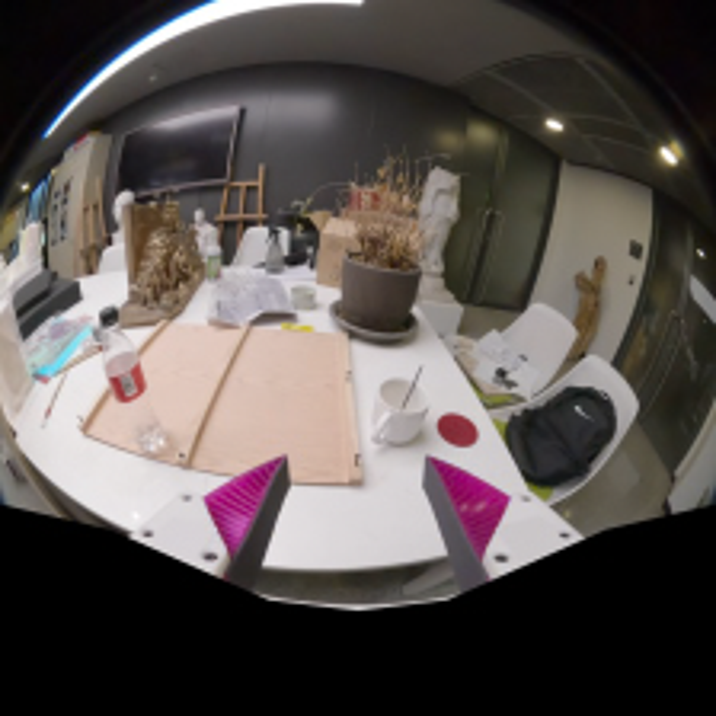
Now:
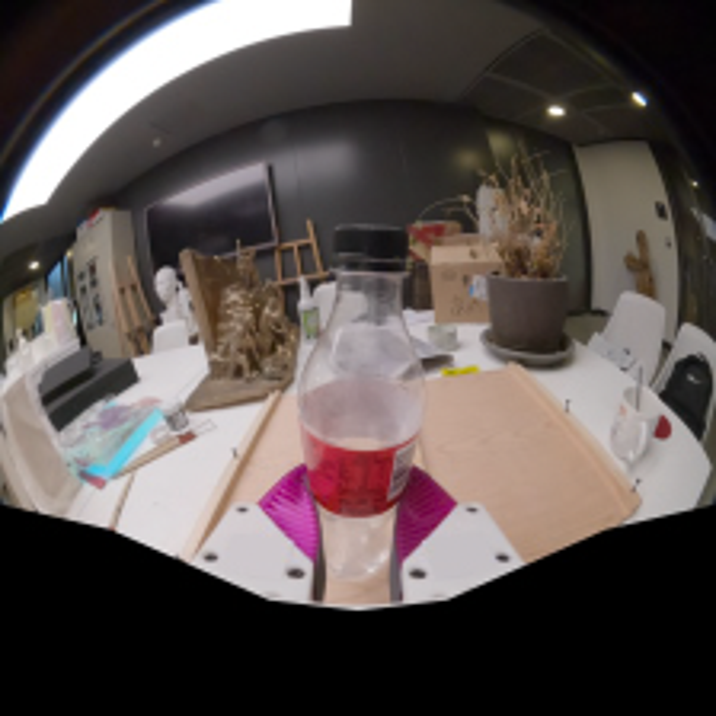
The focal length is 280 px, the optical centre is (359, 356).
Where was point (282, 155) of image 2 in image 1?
[258, 100]
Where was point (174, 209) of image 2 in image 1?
[148, 137]
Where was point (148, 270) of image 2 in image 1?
[111, 191]
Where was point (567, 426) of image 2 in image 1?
[341, 392]
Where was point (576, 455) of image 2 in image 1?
[333, 415]
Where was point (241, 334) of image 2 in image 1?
[151, 272]
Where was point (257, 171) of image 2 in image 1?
[230, 112]
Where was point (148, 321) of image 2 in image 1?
[101, 239]
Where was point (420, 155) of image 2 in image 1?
[389, 125]
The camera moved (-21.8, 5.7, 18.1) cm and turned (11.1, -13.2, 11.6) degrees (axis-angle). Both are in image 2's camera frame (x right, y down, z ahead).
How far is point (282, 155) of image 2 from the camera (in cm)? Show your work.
Same point in image 1: (258, 100)
Lens distortion: too large to triangulate
Depth by eye ≈ 208.0 cm
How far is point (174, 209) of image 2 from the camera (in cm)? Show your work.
Same point in image 1: (148, 137)
Lens distortion: too large to triangulate
Depth by eye ≈ 206.9 cm
